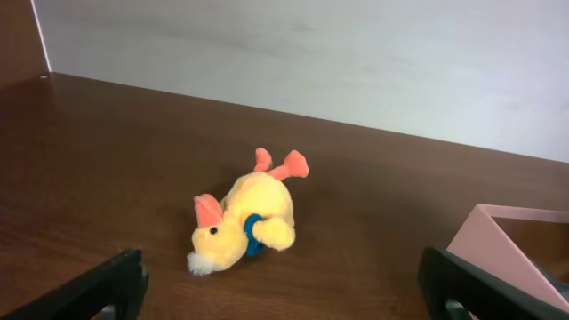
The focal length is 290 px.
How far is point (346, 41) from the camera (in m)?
0.544
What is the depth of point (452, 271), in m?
0.078
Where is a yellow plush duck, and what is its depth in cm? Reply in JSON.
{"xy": [245, 223], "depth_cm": 26.8}
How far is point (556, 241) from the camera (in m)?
0.256
